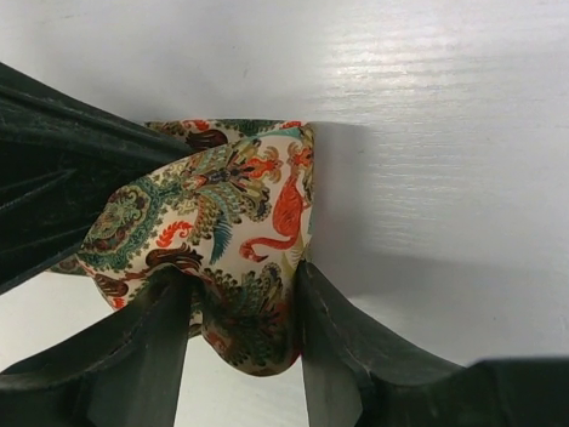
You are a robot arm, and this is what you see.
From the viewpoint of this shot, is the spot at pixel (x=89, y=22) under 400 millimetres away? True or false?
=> true
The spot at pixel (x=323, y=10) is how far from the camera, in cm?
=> The camera is 15.0 centimetres from the spot at pixel (x=323, y=10).
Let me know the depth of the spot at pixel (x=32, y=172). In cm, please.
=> Maybe 12.8 centimetres.
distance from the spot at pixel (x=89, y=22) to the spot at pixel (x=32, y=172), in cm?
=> They're about 10.2 centimetres apart.
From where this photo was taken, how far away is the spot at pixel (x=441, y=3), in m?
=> The camera is 0.134 metres from the spot at pixel (x=441, y=3).
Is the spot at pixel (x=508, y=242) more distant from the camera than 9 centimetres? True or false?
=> true
